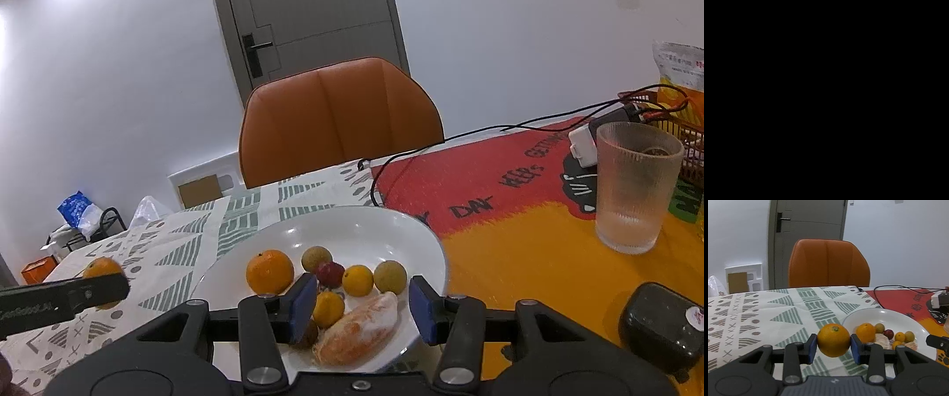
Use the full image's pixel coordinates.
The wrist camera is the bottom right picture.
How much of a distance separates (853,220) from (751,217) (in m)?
1.142

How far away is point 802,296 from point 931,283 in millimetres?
752

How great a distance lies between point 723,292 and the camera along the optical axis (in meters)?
1.287

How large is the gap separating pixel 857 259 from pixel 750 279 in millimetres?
1275

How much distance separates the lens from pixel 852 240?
1.492 meters

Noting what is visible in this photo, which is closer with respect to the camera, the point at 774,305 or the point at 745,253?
the point at 774,305

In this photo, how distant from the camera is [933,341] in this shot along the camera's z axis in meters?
0.154

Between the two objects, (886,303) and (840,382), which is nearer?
(840,382)

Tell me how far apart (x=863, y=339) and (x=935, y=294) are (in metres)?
0.458

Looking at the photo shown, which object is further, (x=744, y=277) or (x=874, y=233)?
(x=744, y=277)

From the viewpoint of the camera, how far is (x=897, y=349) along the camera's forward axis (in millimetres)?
87

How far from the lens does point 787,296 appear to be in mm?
437

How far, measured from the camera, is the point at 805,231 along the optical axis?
1.514 meters

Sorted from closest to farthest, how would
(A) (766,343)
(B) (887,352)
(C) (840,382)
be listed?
(C) (840,382) < (B) (887,352) < (A) (766,343)

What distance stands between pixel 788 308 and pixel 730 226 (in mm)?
1495

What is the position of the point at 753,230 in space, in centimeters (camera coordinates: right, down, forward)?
(-82.9, -74.1, 129.0)

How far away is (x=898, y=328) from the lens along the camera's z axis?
0.314 m

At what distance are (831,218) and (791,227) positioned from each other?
491 mm

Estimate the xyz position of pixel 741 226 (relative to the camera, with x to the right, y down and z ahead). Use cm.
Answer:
(-96.3, -78.9, 120.7)

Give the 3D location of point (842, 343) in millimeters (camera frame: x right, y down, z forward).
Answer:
(13, 45, 134)

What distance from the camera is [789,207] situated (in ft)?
4.322

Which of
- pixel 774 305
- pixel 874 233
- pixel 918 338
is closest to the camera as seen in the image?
pixel 918 338

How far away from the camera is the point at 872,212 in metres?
1.116
